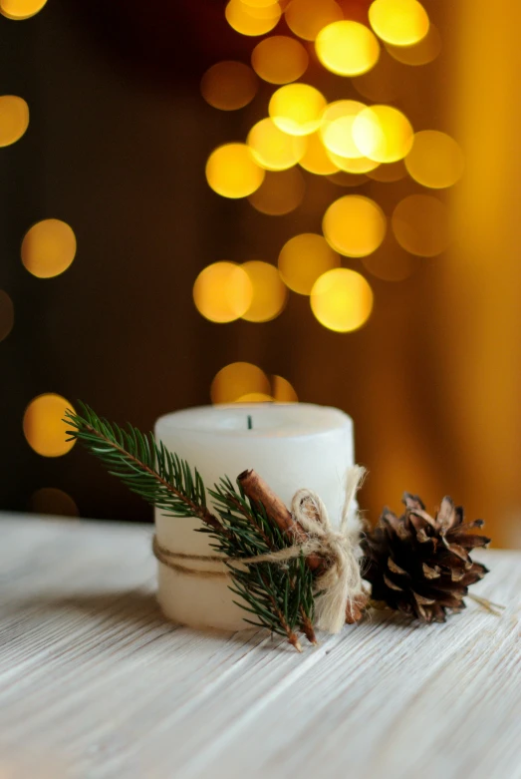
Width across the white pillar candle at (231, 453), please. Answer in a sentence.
The estimated width of the white pillar candle at (231, 453) is 3.0 inches.
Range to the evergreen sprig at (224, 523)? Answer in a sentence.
The range from the camera to the evergreen sprig at (224, 523) is 16.9 inches.
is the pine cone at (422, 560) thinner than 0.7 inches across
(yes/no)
no
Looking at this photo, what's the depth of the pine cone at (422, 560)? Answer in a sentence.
The estimated depth of the pine cone at (422, 560) from the camera is 17.0 inches.
